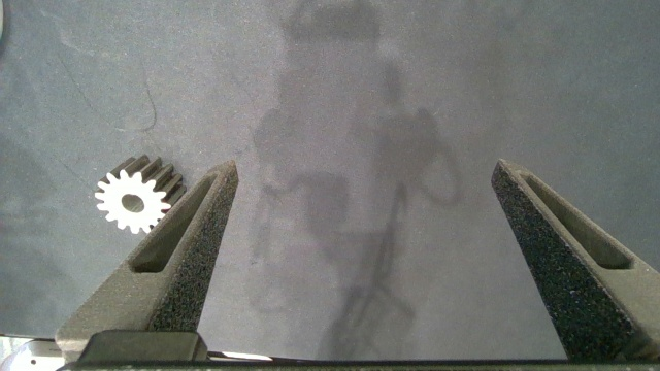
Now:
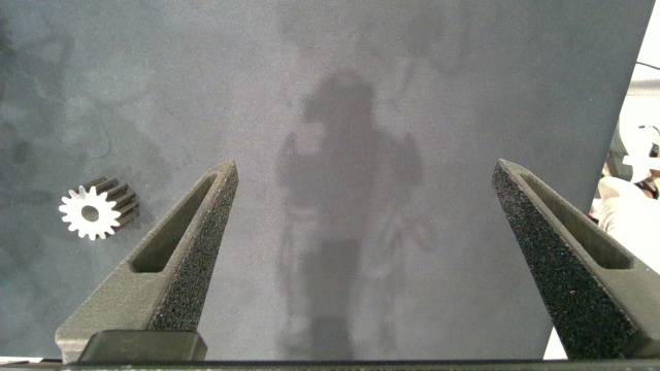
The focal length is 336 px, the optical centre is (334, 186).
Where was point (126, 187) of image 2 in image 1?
[172, 168]
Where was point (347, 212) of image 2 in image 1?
[430, 218]
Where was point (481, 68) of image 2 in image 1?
[635, 66]
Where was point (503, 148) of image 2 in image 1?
[627, 164]
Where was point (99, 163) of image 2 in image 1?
[140, 137]
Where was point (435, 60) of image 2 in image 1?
[582, 50]
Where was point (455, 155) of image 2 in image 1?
[569, 166]
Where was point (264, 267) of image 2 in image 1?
[325, 268]
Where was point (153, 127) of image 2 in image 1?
[212, 99]
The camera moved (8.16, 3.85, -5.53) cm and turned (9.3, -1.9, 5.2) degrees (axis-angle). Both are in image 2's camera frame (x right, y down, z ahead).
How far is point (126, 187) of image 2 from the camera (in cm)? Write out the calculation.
In image 1: (172, 168)
Lens distortion: small
Corrected for the turn = (172, 168) rotated by (-9.3, 1.9, -5.2) degrees = (186, 237)
Disparity in x = 186 - 126 = 60 px
Pixels from centre = 186 - 334 = -148 px
Depth = (focal length * move right - pixels from centre * move ahead) / disparity = (336 * 8.16 - (-148) * (-5.53)) / 60 = (2741.76 - 818.44) / 60 = 1923.32 / 60 = 32.1 cm
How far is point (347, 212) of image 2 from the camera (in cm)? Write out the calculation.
In image 1: (430, 218)
Lens distortion: small
Corrected for the turn = (430, 218) rotated by (-9.3, 1.9, -5.2) degrees = (450, 265)
Disparity in x = 450 - 347 = 103 px
Pixels from centre = 450 - 334 = 116 px
Depth = (focal length * move right - pixels from centre * move ahead) / disparity = (336 * 8.16 - 116 * (-5.53)) / 103 = (2741.76 - (-641.48)) / 103 = 3383.24 / 103 = 32.8 cm
